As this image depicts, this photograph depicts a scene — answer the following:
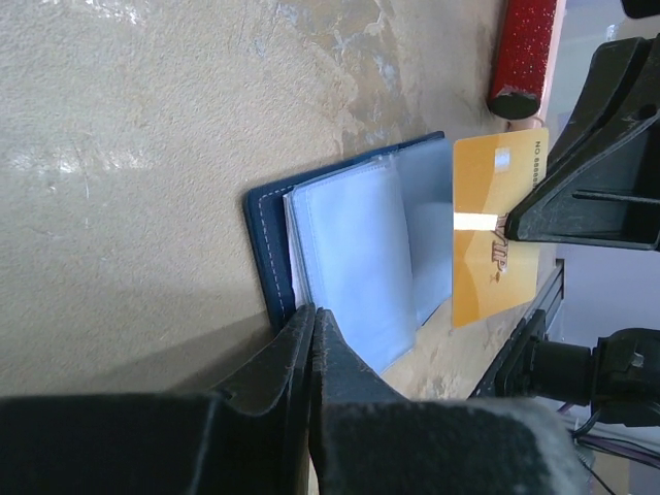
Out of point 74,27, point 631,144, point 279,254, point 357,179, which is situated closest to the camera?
point 74,27

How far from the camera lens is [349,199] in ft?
0.519

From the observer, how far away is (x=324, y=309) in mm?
142

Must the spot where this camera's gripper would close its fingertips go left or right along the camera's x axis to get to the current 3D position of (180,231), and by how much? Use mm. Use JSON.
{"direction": "left", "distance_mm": 36}

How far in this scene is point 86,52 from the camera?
0.301 feet

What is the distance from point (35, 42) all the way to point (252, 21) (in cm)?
6.6

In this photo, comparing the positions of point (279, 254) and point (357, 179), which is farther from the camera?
point (357, 179)

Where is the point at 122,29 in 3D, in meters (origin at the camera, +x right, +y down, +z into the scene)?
(-0.053, -0.055, 0.098)

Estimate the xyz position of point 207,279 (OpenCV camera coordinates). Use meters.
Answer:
(-0.039, 0.009, 0.122)

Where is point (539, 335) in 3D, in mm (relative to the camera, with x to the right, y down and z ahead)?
(253, 105, 496)

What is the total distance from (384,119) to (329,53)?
48 mm

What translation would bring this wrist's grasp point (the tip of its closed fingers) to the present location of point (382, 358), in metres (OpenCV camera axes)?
(0.029, 0.025, 0.036)

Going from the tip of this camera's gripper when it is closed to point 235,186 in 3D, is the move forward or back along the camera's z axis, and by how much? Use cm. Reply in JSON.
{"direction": "back", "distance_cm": 2.0}

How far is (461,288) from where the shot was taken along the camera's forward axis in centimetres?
18.2

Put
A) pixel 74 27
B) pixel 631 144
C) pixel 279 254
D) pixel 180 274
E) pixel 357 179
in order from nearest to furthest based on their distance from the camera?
pixel 74 27 < pixel 180 274 < pixel 279 254 < pixel 357 179 < pixel 631 144

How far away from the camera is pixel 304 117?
153 mm

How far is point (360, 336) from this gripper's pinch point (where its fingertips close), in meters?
0.031

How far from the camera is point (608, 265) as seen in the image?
0.639 metres

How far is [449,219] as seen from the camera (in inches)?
9.34

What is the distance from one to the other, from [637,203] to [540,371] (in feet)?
0.942

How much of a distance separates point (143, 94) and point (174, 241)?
3.9 centimetres

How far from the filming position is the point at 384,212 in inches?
7.01

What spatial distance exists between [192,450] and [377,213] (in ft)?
0.490

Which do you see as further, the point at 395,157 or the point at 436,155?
the point at 436,155

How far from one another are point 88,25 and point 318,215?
3.27 inches

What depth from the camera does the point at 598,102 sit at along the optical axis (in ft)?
0.647
